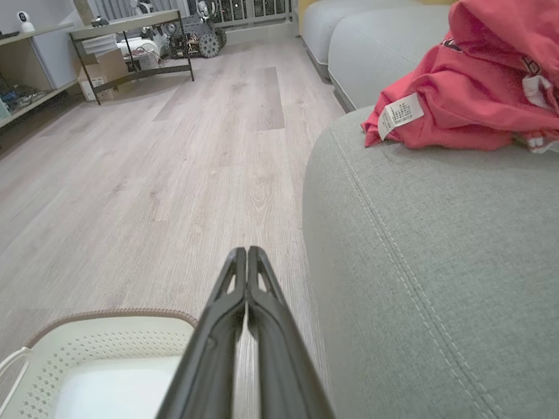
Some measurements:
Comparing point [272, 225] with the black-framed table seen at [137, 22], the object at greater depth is the black-framed table seen at [137, 22].
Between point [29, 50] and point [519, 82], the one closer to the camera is point [519, 82].
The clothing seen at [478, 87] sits 30.3 cm from the camera.
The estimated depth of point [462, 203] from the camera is 29.2 cm.
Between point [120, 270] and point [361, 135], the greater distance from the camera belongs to point [120, 270].
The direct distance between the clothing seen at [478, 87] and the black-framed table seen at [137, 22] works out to 216.5 cm.
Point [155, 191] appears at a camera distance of 101.6 cm.
